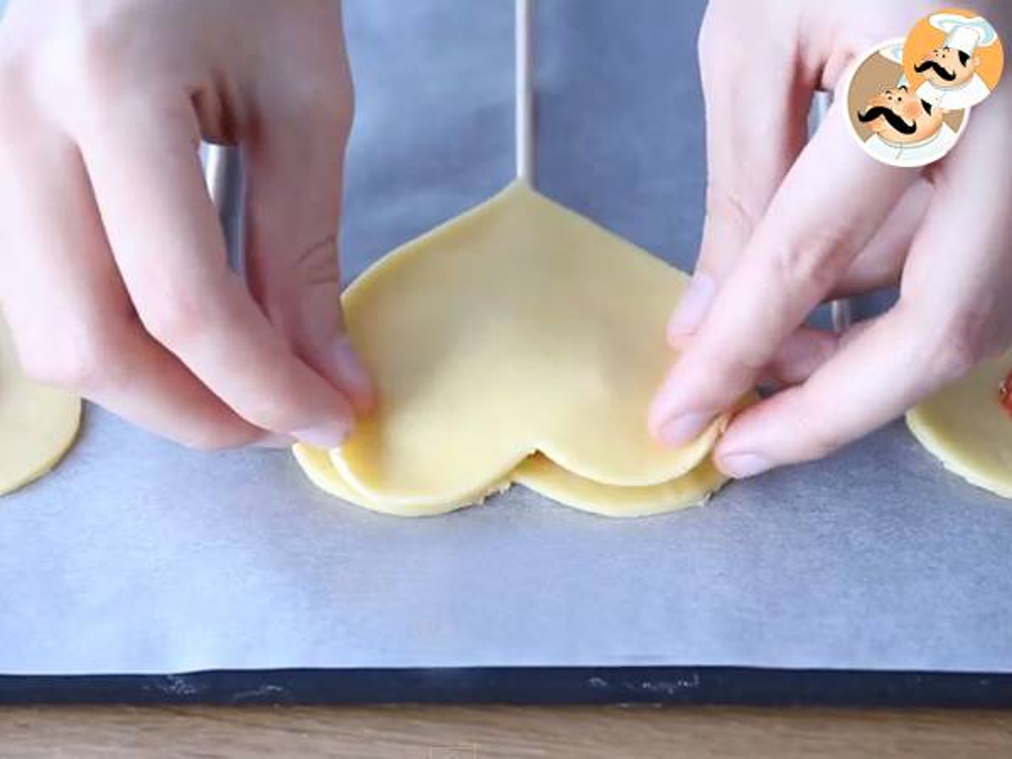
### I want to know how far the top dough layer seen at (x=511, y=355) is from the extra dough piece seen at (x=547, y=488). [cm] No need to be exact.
3

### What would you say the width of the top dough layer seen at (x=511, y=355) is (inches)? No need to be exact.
3

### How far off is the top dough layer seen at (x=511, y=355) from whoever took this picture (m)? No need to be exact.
0.44

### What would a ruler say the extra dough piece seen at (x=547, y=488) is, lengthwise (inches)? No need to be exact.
3

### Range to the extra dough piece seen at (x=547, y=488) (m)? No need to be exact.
0.44

